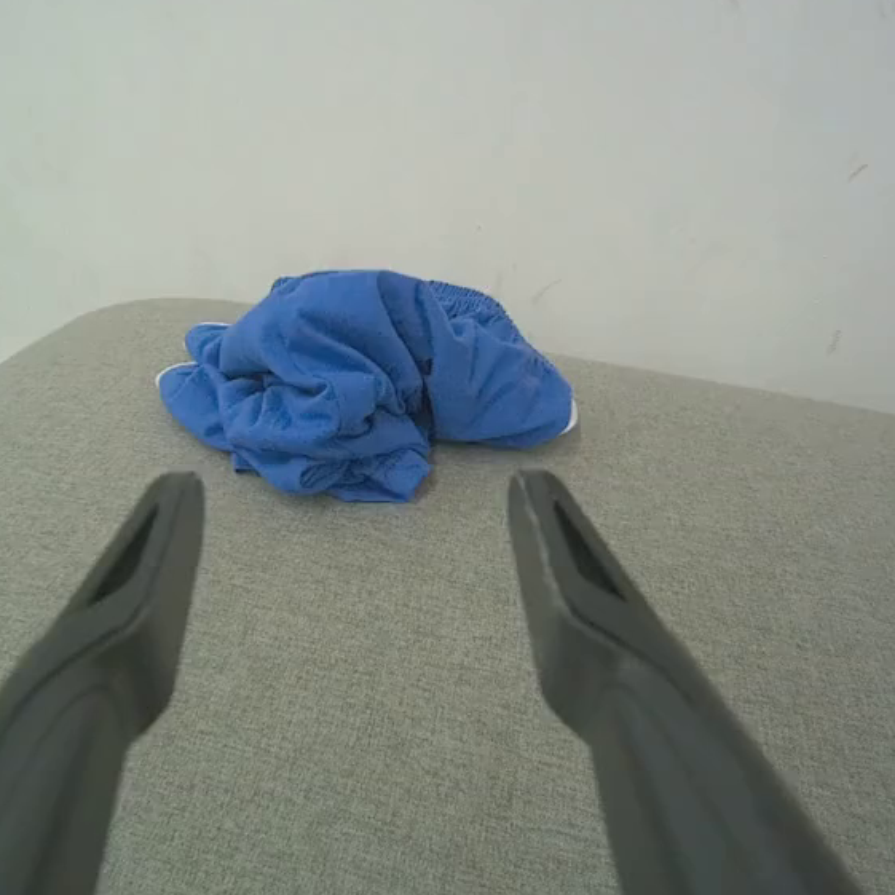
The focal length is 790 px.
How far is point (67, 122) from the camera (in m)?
0.688
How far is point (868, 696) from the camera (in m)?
0.265
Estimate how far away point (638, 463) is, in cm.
38.4
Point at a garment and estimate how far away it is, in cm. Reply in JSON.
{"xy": [378, 362], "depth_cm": 33.2}
